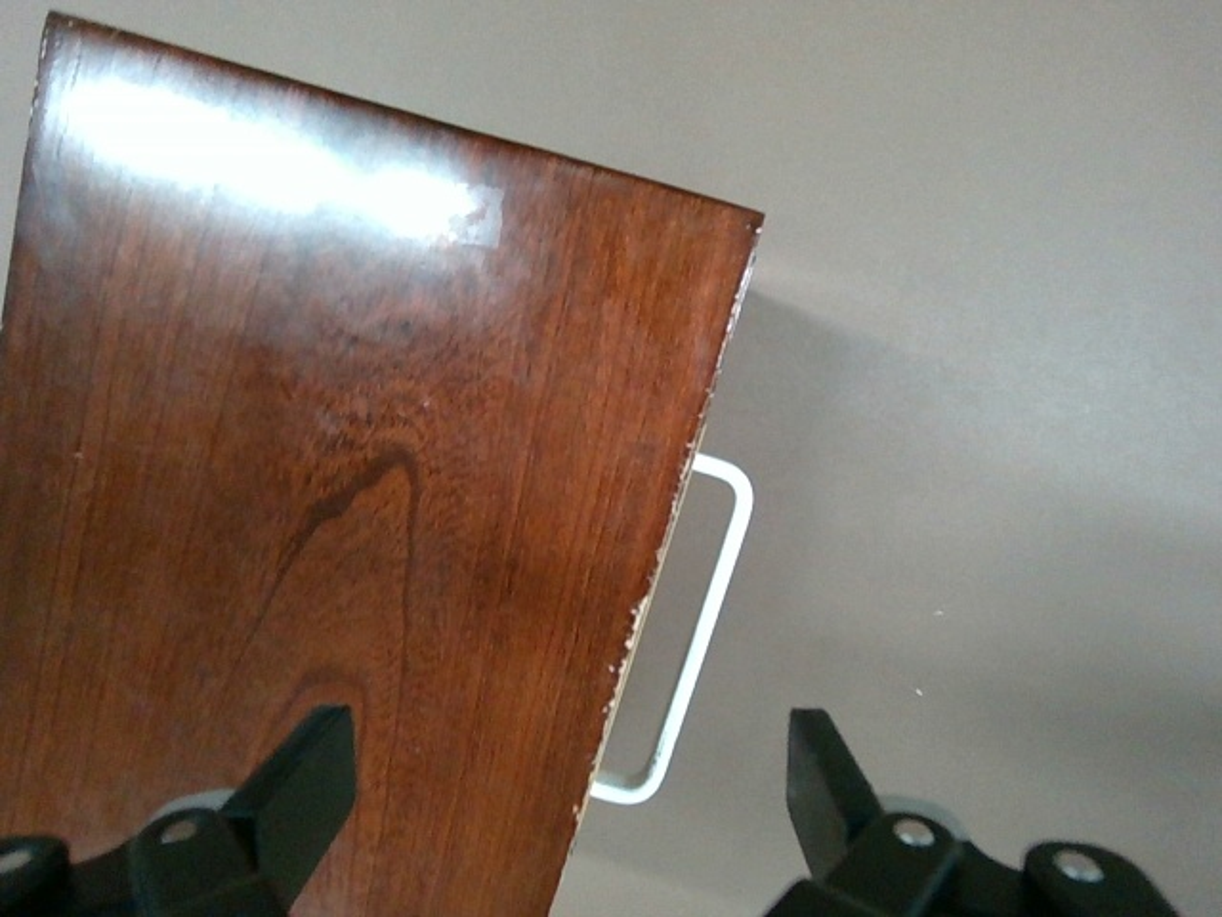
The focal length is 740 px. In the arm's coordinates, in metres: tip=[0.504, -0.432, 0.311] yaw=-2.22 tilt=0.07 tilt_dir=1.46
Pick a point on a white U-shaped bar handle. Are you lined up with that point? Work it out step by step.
White U-shaped bar handle: pixel (625, 793)
Going straight down, the gripper lands at: (606, 600)
Error right in the picture: about 0.002 m
Error up in the picture: about -0.109 m
Picture right, in the arm's axes = (cos(yaw), sin(yaw)) = (cos(-2.22), sin(-2.22)) = (-0.605, -0.797)
Picture up, in the arm's axes = (-sin(yaw), cos(yaw)) = (0.797, -0.605)
Move = error right * picture right + error up * picture up = 0.002 * (-0.605, -0.797) + (-0.109) * (0.797, -0.605) = (-0.088, 0.064) m
Target = tip + move = (0.504, -0.432) + (-0.088, 0.064) = (0.416, -0.368) m
Distance to move = sqrt((-0.088)^2 + 0.064^2) = 0.109 m
Lined up (within 0.02 m)? 0.109 >= 0.02, so no
